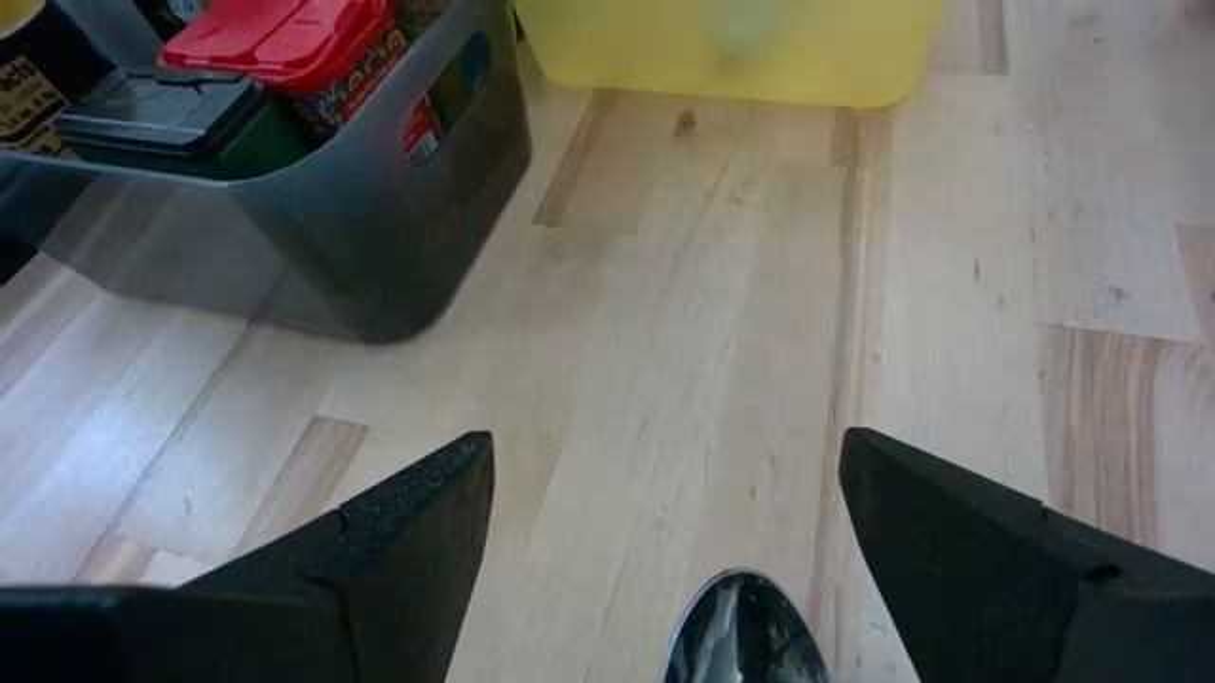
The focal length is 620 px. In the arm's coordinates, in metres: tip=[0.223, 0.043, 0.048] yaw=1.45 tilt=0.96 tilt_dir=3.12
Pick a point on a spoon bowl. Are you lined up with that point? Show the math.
Spoon bowl: at (747, 636)
Where the gripper would land if lowered vertically: (688, 557)
Error right in the image: about 0.012 m
Error up in the image: about -0.023 m
Image right, in the arm's axes = (cos(yaw), sin(yaw)) = (cos(1.45), sin(1.45)) = (0.121, 0.993)
Image up, in the arm's axes = (-sin(yaw), cos(yaw)) = (-0.993, 0.121)
Move = error right * image right + error up * image up = 0.012 * (0.121, 0.993) + (-0.023) * (-0.993, 0.121) = (0.024, 0.009) m
Target = tip + move = (0.223, 0.043) + (0.024, 0.009) = (0.247, 0.052) m
Length of the move = sqrt(0.024^2 + 0.009^2) = 0.026 m
Lined up (within 0.02 m)? 0.026 >= 0.02, so no
